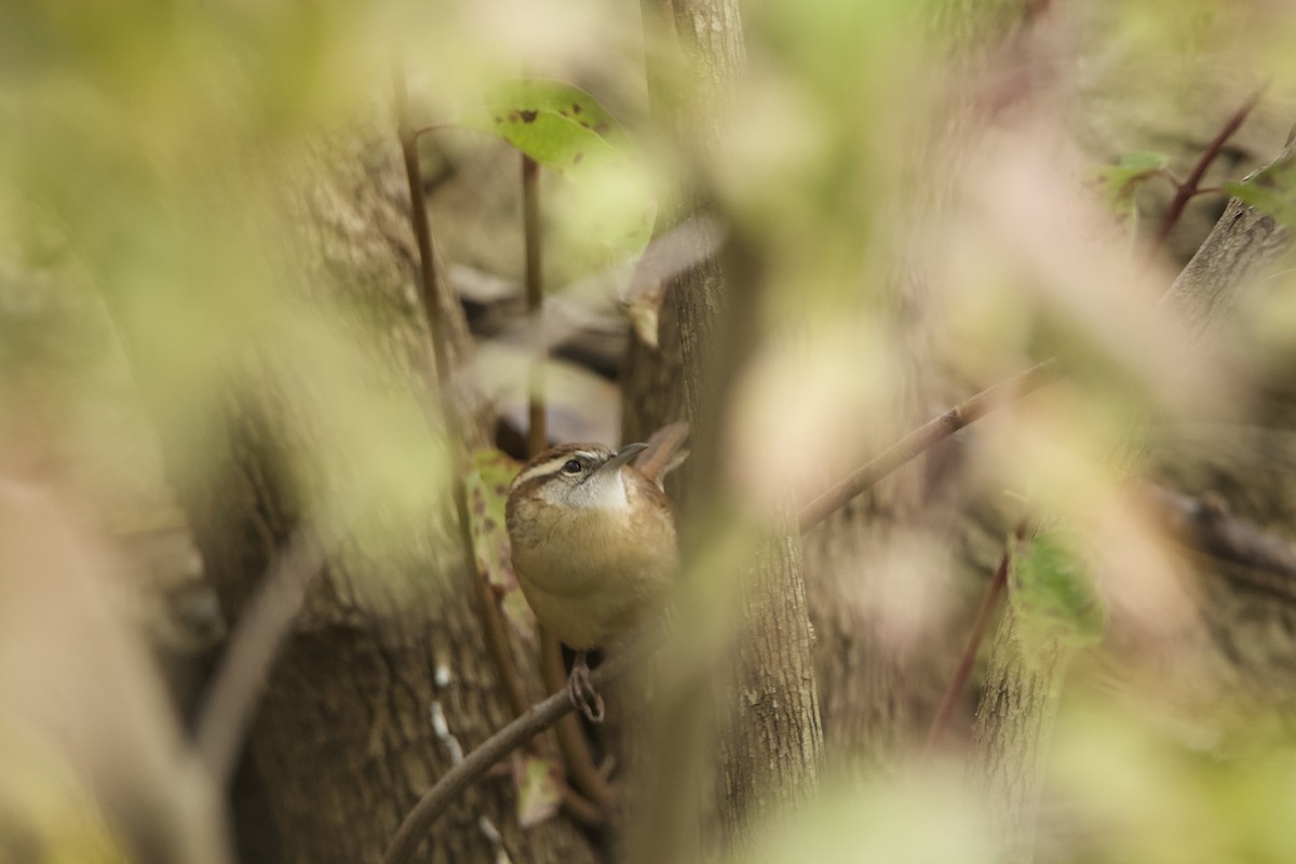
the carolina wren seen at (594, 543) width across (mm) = 74
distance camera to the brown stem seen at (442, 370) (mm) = 843
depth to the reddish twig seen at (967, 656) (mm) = 781
